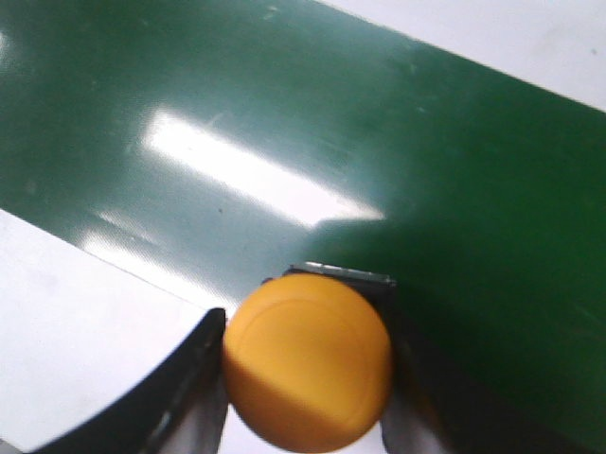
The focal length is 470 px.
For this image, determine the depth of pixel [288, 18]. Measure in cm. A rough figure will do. 21 cm from the camera.
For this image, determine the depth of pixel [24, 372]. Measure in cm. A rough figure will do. 30 cm from the camera.
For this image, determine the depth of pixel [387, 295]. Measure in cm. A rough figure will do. 12 cm from the camera.
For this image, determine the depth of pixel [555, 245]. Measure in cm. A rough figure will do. 19 cm from the camera.
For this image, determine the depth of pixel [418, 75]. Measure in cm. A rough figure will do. 20 cm from the camera.
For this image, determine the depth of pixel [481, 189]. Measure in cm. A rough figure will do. 20 cm from the camera.
